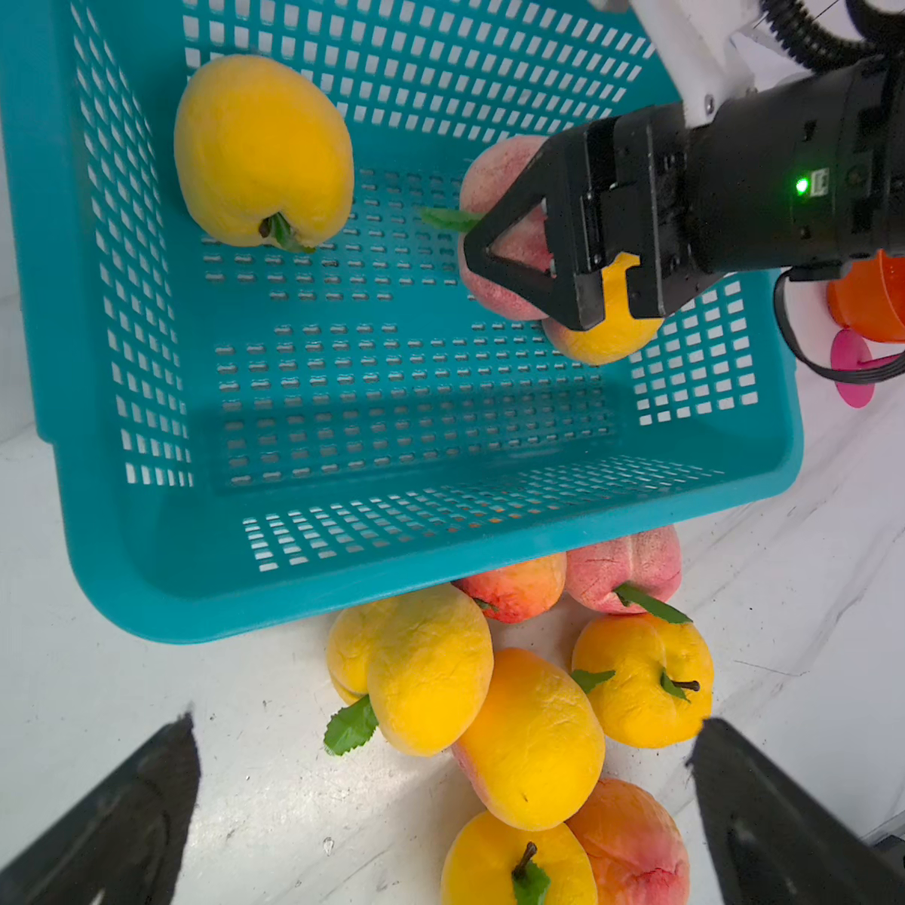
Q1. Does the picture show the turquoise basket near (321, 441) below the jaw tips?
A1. No.

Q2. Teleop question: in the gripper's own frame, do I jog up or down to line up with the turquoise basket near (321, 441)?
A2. Down.

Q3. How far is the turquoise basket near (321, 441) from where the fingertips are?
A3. 19.8 cm.

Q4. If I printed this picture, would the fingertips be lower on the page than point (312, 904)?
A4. No.

